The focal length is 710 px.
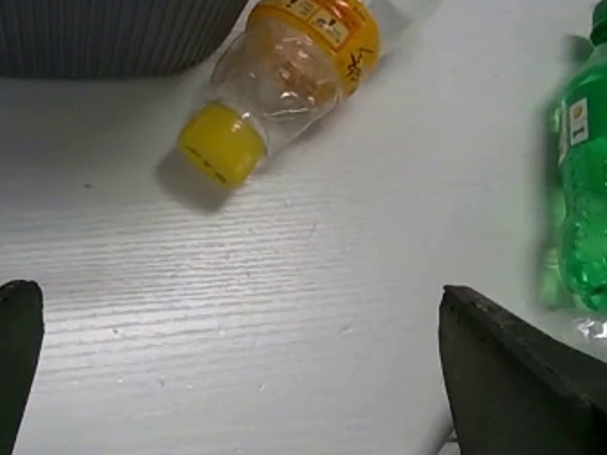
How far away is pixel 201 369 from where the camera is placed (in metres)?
0.28

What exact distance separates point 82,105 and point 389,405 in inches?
7.12

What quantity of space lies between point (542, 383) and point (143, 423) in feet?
0.67

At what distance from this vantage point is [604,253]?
315 millimetres

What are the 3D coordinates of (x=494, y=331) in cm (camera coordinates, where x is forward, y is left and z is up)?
(11.4, -3.0, -1.6)

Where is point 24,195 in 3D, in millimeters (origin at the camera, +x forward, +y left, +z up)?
(277, 111, 13)

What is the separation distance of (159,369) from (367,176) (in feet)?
0.42

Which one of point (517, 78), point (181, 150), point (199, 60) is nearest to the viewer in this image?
point (181, 150)

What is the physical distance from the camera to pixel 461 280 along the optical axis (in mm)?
329

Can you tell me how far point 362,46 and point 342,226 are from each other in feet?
0.26

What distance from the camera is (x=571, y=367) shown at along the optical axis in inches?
3.85

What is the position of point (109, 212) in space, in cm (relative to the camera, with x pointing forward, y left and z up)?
(28.6, 7.9, 0.6)

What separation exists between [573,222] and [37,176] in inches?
9.26

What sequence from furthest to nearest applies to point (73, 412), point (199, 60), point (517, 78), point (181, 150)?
point (517, 78) > point (199, 60) > point (181, 150) > point (73, 412)

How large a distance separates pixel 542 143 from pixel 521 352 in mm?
284

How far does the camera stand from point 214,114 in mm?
276

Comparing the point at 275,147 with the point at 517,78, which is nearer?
the point at 275,147

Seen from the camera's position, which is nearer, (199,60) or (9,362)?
(9,362)

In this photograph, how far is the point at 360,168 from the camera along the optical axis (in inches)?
12.94

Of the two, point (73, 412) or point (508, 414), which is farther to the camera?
point (73, 412)

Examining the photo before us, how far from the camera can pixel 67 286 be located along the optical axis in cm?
27.2

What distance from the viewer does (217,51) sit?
0.32 meters

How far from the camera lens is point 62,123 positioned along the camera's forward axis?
0.29m
